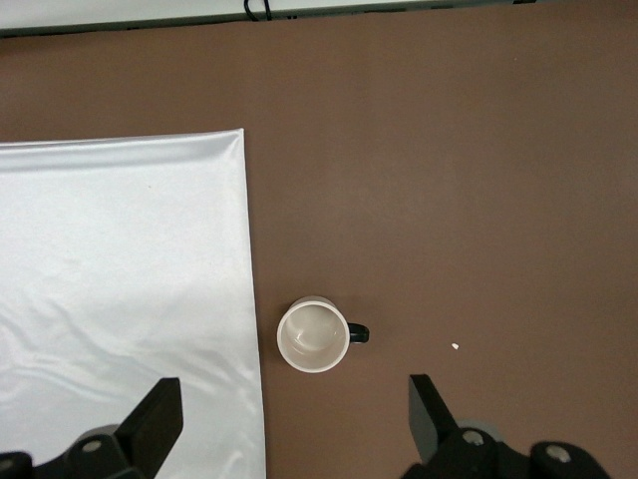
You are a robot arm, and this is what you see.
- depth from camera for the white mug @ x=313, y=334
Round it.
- Approx. 59 centimetres.
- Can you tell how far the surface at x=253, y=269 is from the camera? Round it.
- Approx. 59 centimetres.
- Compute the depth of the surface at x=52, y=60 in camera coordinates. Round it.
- Approx. 59 centimetres.
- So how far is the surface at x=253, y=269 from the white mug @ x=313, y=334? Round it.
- Approx. 14 centimetres.
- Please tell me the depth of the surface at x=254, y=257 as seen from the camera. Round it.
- Approx. 59 centimetres.
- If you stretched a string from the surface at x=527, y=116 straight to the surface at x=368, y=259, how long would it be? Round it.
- Approx. 34 centimetres.
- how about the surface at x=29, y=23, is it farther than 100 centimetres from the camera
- No.
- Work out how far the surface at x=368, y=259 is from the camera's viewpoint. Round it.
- Approx. 60 centimetres.
